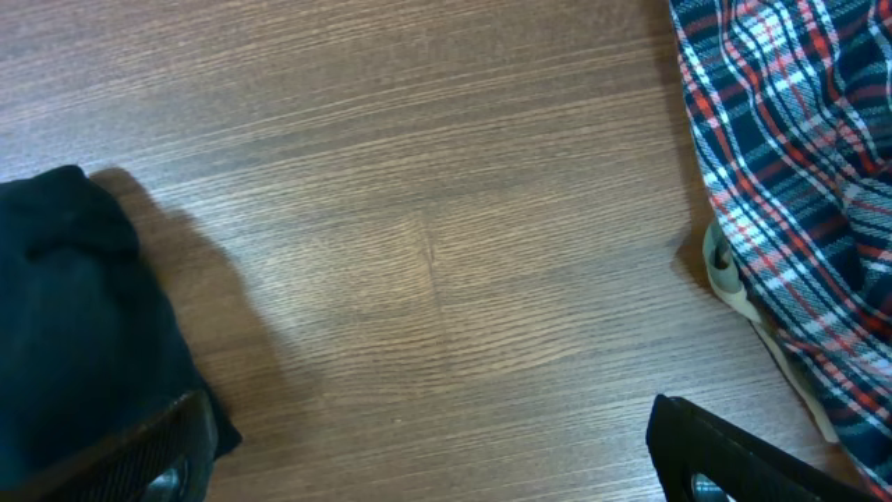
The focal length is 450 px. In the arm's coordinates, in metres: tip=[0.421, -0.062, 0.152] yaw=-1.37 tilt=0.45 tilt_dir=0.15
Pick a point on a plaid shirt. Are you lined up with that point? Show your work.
Plaid shirt: pixel (785, 60)
Spot straight below the gripper: (436, 319)
Offset right in the picture ≈ 0.188 m
Offset up in the picture ≈ 0.143 m
Picture right, in the arm's axes = (cos(yaw), sin(yaw)) = (cos(-1.37), sin(-1.37)) = (0.199, -0.980)
Picture up, in the arm's axes = (-sin(yaw), cos(yaw)) = (0.980, 0.199)
Move = offset right * picture right + offset up * picture up = 0.188 * (0.199, -0.980) + 0.143 * (0.980, 0.199) = (0.178, -0.156) m
Target = tip + move = (0.421, -0.062) + (0.178, -0.156) = (0.599, -0.218) m
Length of the move = sqrt(0.178^2 + (-0.156)^2) = 0.237 m
Lined up (within 0.02 m)? 0.237 >= 0.02, so no
